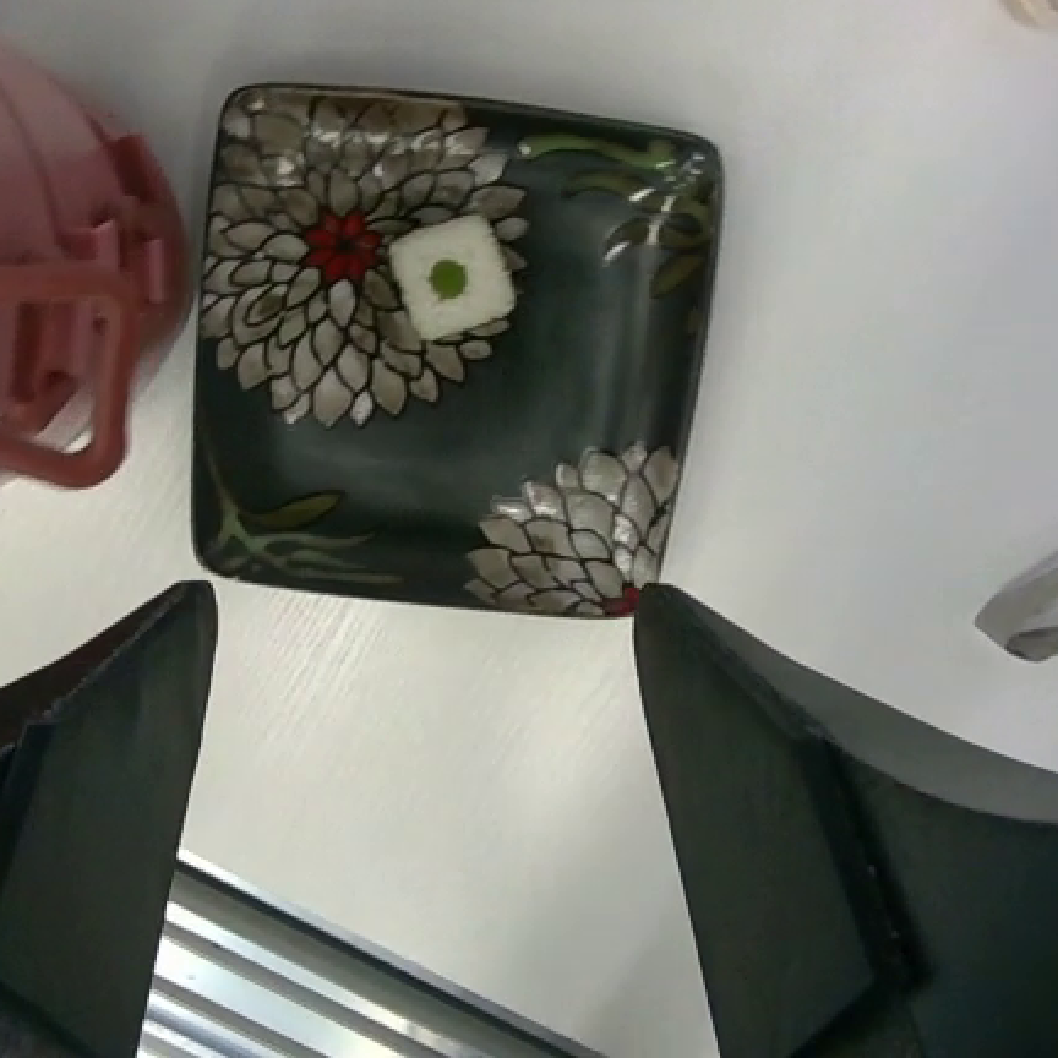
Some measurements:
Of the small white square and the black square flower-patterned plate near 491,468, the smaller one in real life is the small white square.
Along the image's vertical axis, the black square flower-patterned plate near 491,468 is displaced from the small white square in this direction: down.
